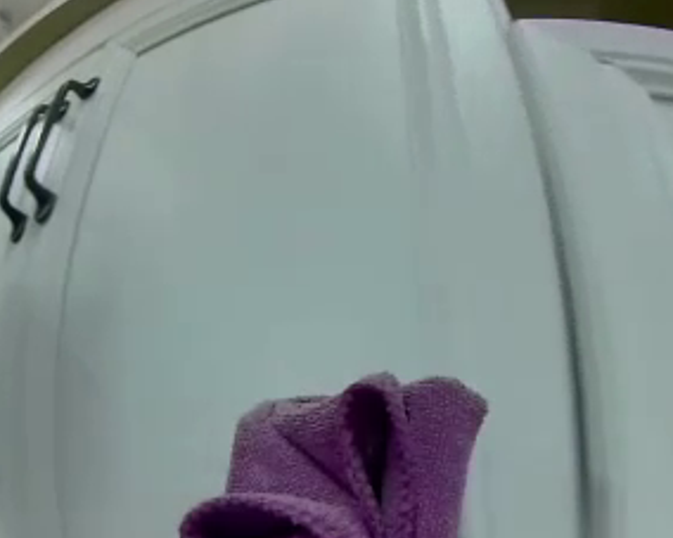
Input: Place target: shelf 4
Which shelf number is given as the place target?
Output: Shelf 4
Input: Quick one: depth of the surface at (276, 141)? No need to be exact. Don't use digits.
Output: Seventeen centimetres.
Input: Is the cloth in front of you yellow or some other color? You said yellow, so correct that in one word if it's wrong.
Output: Purple
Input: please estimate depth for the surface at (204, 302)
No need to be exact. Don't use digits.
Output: Fifteen centimetres.
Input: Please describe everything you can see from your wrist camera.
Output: I'm looking closely at pale, off-white cabinet doors with raised frames, and two dark curved handles are at the upper left. A bunched purple cloth with a textured surface pokes up from the bottom of the view.
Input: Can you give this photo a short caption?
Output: A folded purple cloth is in front of pale cabinet doors with dark handles.
